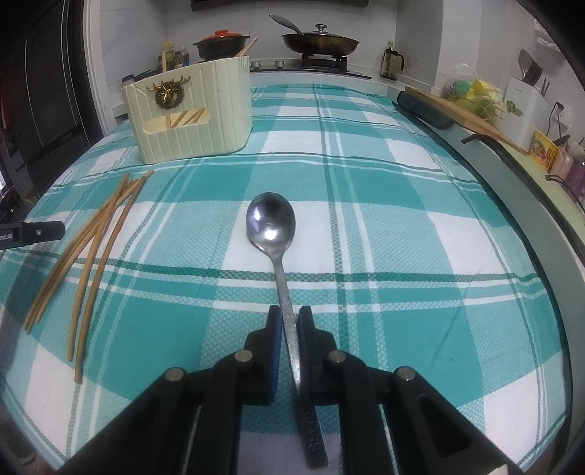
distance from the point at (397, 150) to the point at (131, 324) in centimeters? About 36.7 cm apart.
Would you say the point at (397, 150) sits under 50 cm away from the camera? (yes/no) yes
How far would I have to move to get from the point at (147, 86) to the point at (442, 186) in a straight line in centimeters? Somewhere around 37.7 cm.
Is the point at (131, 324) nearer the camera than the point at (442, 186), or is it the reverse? The point at (131, 324) is nearer.
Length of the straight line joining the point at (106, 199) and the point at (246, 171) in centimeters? roughly 18.6 cm
